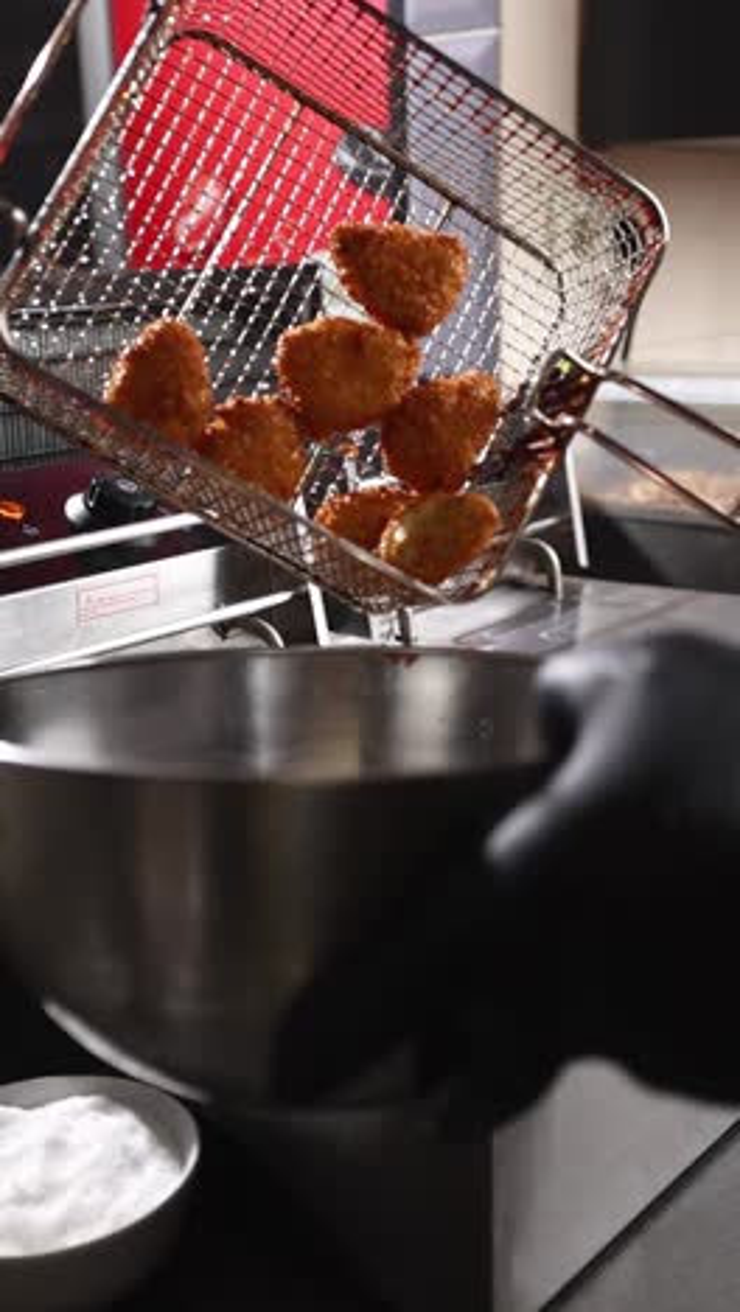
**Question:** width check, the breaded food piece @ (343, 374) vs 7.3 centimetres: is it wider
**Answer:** No

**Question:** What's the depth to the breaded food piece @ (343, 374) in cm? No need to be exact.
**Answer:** 96

